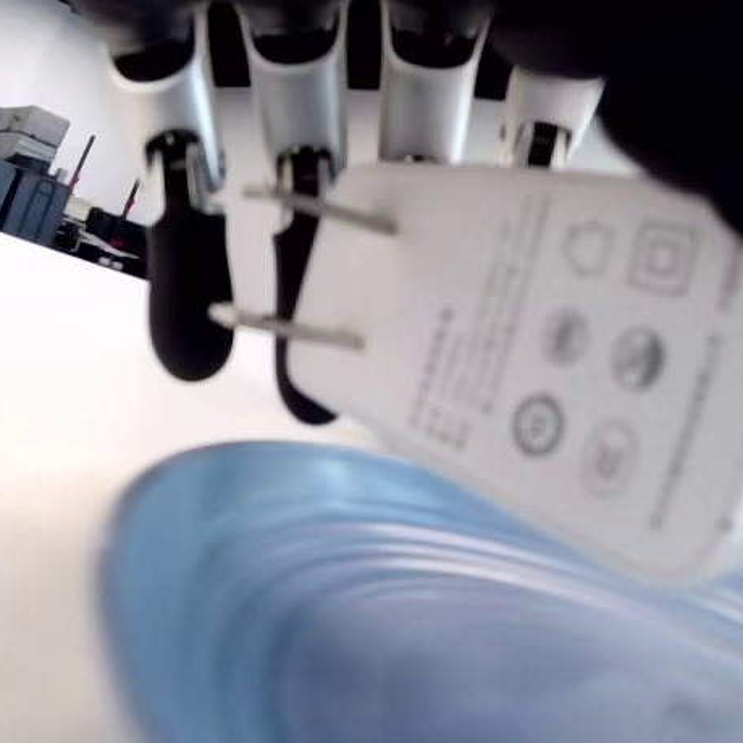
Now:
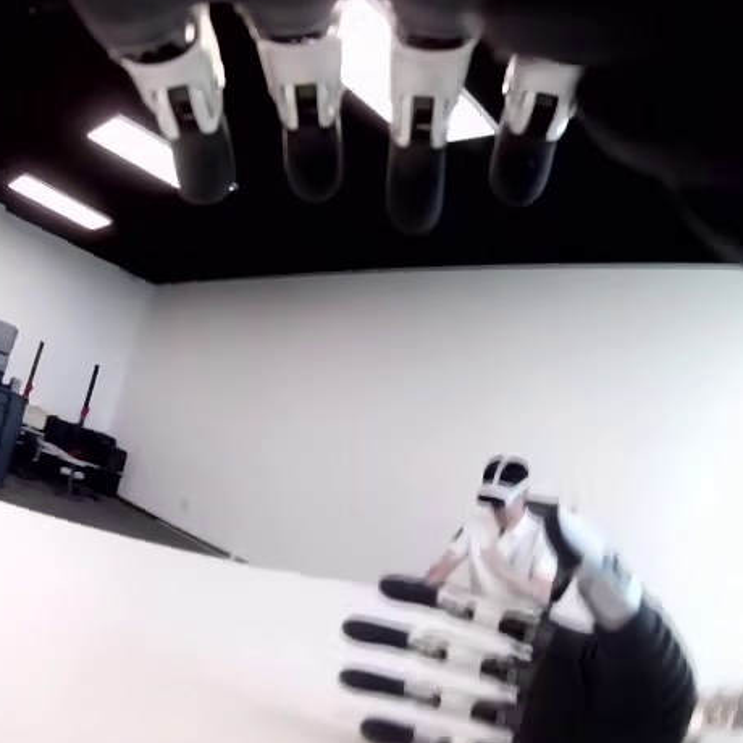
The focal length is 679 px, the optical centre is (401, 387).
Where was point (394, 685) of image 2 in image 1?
moved
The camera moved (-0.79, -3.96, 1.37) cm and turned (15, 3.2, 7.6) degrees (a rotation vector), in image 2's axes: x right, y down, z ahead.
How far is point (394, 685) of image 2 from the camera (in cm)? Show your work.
Match in image 1: it moved, so can't triangulate
Depth by eye ~ 31.2 cm
